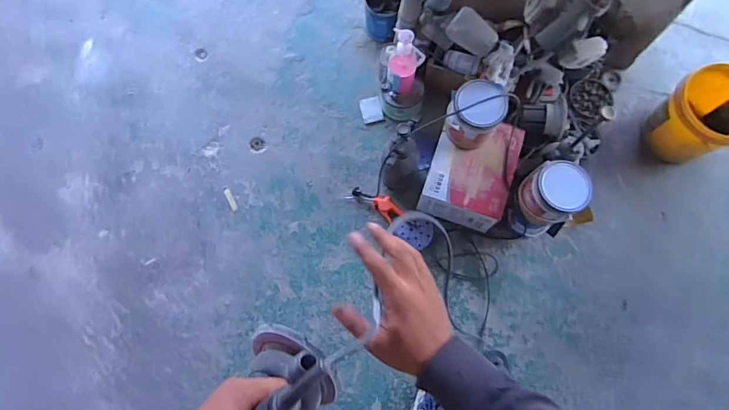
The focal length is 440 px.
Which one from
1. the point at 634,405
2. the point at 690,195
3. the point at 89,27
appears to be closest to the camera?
the point at 634,405

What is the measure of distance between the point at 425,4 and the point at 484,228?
776mm

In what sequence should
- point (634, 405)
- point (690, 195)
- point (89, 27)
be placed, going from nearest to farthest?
point (634, 405) → point (690, 195) → point (89, 27)

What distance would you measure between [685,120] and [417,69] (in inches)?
33.76

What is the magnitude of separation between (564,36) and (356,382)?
1125mm

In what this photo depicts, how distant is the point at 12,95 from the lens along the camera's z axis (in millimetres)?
1725

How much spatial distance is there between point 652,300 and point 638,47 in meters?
0.86

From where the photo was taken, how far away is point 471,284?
145.1 centimetres

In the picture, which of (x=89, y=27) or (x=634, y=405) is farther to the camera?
(x=89, y=27)

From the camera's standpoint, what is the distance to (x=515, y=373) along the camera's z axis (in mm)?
1371

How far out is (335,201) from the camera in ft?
5.09

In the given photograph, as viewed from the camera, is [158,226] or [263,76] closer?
[158,226]

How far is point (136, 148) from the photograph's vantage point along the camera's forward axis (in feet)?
5.29

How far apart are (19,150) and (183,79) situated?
663 millimetres

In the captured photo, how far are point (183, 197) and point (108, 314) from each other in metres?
0.46

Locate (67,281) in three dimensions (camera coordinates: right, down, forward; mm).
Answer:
(-1008, 261, 1504)

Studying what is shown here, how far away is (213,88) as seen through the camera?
1710 mm

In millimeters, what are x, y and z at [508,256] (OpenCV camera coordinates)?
(483, 172, 1481)

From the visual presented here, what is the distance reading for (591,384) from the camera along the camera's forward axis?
4.490ft

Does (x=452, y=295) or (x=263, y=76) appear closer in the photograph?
(x=452, y=295)

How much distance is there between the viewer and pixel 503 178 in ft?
4.47

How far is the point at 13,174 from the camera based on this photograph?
1.64m

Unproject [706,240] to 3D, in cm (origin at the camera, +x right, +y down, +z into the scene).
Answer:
(114.5, 11.9, 148.2)
